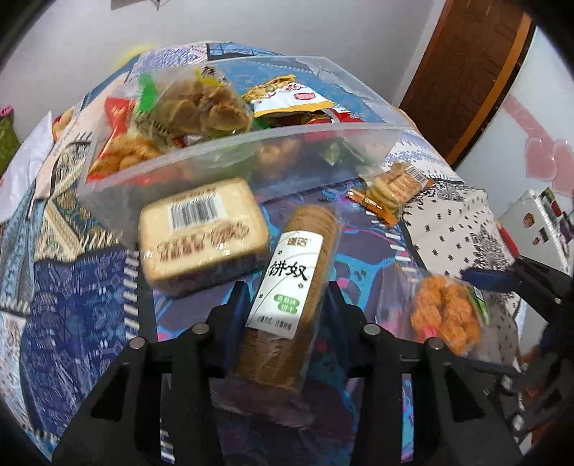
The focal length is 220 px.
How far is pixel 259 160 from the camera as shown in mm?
132

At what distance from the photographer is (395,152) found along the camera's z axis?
247 millimetres

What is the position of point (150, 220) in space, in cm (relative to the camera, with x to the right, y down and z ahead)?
(-8.0, -0.6, 11.2)

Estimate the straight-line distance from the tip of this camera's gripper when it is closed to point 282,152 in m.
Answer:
0.085

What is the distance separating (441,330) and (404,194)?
0.118m

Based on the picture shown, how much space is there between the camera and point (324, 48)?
109.4 cm

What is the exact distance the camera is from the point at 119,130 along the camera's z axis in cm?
9.8

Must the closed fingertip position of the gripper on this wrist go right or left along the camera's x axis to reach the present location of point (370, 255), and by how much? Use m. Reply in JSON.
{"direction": "right", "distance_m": 0.061}

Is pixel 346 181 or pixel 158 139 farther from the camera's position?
pixel 346 181

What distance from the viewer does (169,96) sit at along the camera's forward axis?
112 millimetres

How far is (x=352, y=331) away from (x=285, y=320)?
30 mm

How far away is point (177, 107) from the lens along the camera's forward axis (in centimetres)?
11.9

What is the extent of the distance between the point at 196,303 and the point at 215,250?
4.3 cm

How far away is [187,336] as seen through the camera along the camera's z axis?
70 millimetres

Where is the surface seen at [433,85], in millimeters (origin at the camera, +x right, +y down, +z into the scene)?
(1256, -1264, 1271)

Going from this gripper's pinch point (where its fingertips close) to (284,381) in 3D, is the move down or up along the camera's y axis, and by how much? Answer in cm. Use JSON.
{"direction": "down", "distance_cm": 2.7}

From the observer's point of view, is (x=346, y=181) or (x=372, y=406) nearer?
(x=372, y=406)

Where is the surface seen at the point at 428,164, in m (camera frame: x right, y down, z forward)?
(0.190, -0.091, 0.244)

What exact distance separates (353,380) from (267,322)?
0.068 metres

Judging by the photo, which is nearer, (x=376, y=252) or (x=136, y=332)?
(x=136, y=332)

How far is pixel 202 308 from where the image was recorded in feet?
0.399

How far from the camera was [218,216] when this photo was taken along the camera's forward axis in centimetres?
11.9

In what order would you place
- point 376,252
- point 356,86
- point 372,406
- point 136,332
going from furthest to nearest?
point 356,86, point 376,252, point 136,332, point 372,406

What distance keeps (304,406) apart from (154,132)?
0.194 metres

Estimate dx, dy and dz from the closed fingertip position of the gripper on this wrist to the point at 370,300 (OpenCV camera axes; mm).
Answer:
(55, 11, 5)

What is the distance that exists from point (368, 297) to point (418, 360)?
76 millimetres

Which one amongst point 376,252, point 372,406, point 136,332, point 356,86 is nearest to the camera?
point 372,406
